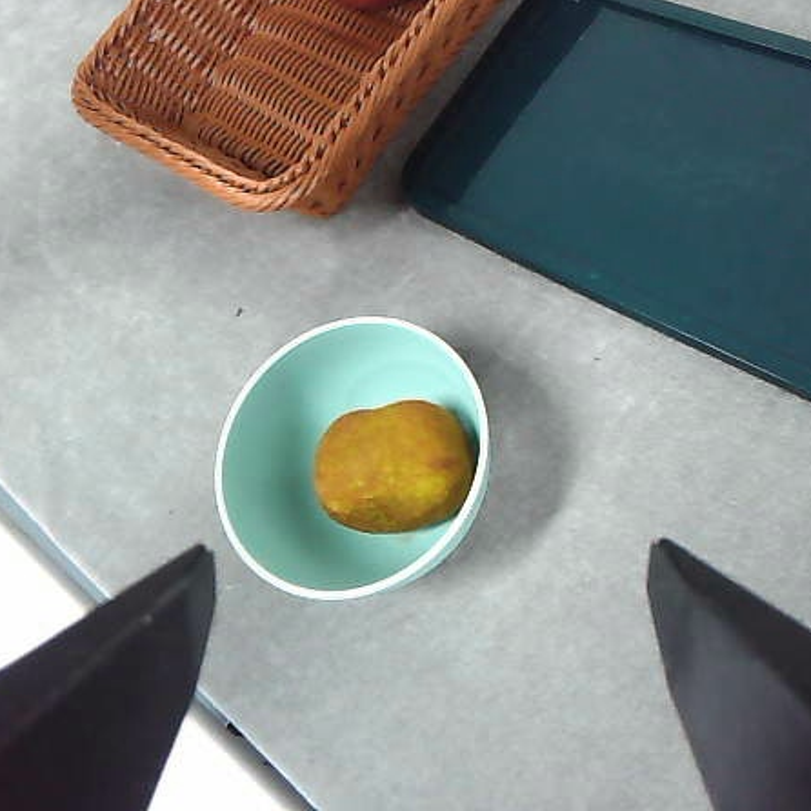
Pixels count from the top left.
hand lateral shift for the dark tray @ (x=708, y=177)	13.1 cm right
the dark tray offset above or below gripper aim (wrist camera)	1.7 cm up
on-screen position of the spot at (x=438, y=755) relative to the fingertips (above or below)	below
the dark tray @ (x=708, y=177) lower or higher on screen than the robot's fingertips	higher
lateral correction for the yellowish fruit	1.6 cm left
